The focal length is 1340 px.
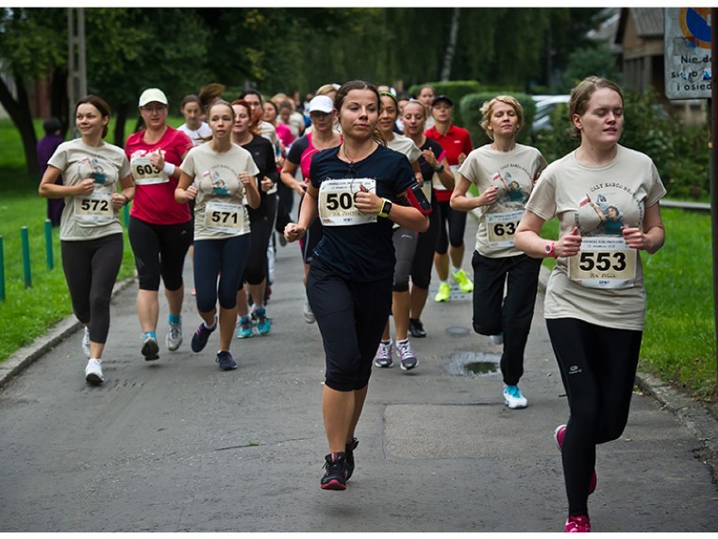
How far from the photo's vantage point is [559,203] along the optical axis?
216 inches

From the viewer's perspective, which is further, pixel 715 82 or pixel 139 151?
pixel 139 151

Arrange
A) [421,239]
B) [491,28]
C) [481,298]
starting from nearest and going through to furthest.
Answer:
[481,298], [421,239], [491,28]

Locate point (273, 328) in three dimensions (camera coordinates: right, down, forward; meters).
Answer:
(-0.75, 0.52, 11.61)

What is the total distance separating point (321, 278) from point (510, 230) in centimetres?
225

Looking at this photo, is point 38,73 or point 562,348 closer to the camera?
point 562,348

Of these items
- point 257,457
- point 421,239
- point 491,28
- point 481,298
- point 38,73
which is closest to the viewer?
point 257,457

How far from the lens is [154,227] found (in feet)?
32.2

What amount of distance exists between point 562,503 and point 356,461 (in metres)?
1.29

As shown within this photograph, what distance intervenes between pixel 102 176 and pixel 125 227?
1255cm

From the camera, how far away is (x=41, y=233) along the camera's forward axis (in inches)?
854

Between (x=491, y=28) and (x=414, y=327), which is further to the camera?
(x=491, y=28)

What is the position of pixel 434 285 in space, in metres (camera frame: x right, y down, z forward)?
(0.81, 0.17, 14.31)

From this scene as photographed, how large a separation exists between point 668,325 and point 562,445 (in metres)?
5.26

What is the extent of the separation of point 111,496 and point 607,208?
2632mm

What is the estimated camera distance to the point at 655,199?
549cm

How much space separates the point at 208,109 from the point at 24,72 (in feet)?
76.3

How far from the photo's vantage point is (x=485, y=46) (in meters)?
58.9

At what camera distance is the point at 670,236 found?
57.5ft

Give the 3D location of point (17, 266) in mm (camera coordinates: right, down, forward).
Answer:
(-4292, -36, 16750)

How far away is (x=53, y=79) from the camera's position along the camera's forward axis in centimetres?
3887

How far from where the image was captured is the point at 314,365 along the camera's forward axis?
9.83 m

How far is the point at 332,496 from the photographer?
6.12 metres
